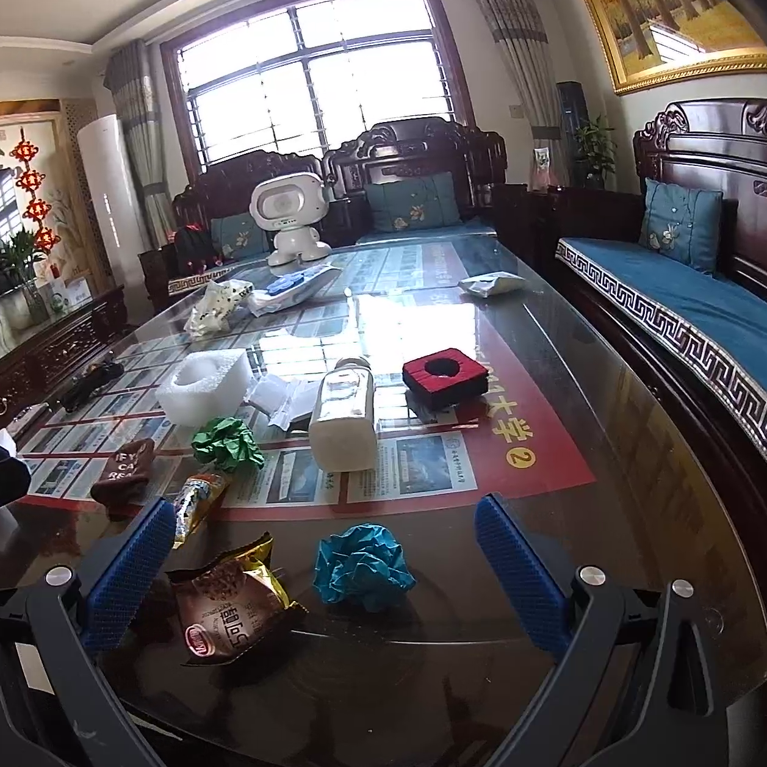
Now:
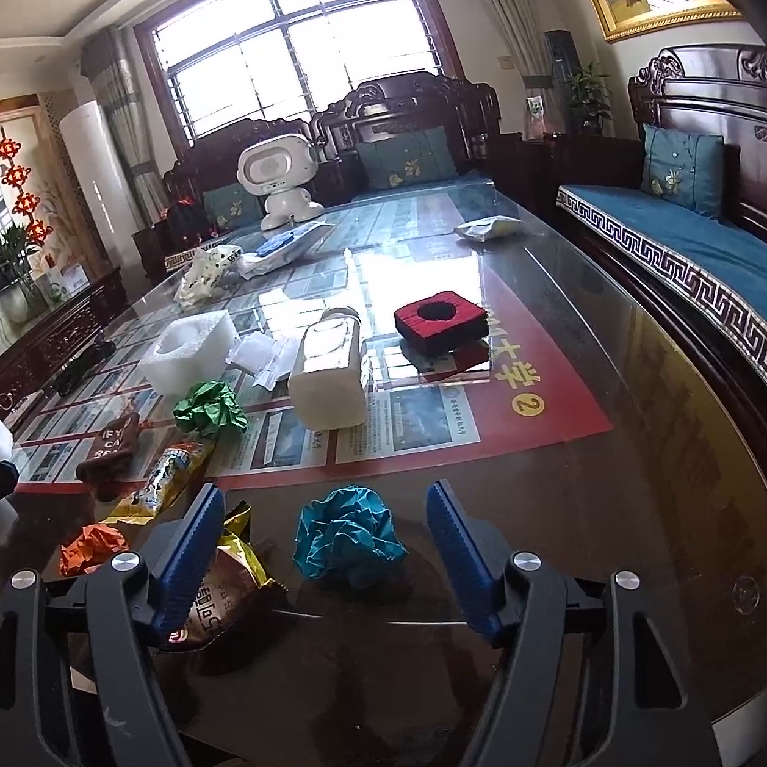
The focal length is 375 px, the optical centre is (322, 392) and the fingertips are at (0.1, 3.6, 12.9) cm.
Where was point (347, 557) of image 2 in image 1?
[365, 584]
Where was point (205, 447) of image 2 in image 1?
[224, 480]
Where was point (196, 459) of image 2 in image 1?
[216, 490]
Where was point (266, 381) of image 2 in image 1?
[281, 421]
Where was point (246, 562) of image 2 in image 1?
[272, 587]
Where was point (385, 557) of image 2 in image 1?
[399, 585]
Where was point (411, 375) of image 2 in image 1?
[415, 424]
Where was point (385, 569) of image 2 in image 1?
[395, 596]
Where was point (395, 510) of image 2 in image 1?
[403, 546]
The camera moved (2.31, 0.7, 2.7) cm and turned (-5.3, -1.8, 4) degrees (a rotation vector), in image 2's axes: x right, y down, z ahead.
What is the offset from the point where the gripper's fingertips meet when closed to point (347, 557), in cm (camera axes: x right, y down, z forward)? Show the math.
In image 1: (365, 584)
Lens distortion: too large to triangulate
Depth ≈ 15.7 cm
Right of the camera ≈ 1.1 cm
Down from the camera ≈ 7.4 cm
Offset = (right, down, depth) - fingertips = (1.1, 7.4, 15.7) - (0.1, 3.6, 12.9) = (1.0, 3.8, 2.8) cm
Between the fingers? no
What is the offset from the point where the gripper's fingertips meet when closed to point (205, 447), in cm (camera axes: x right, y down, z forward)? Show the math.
In image 1: (224, 480)
Lens distortion: small
Without the rotation = (224, 480) rotated by (5.3, 1.8, -4) degrees = (243, 450)
Disparity in x = 243 - 205 = 38 px
Pixels from centre = 243 - 322 = -79 px
Depth = (focal length × move right - pixels from centre × move ahead) / disparity = (375 × 2.31 - (-79) × 2.7) / 38 = (866.25 - (-213.3)) / 38 = 1079.55 / 38 = 28.4 cm
Right of the camera ≈ -9.2 cm
Down from the camera ≈ 4.3 cm
Offset = (right, down, depth) - fingertips = (-9.2, 4.3, 28.4) - (0.1, 3.6, 12.9) = (-9.3, 0.7, 15.5) cm
Between the fingers? no
